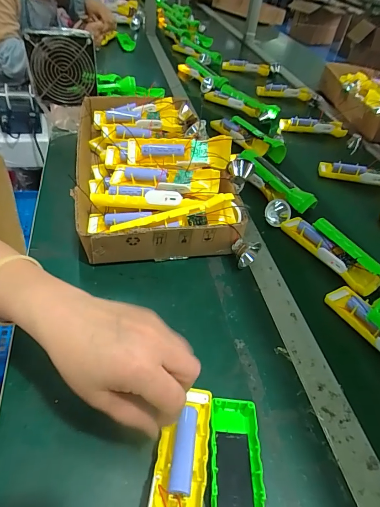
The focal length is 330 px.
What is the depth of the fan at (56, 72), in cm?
63.2
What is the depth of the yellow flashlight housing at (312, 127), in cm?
83.2
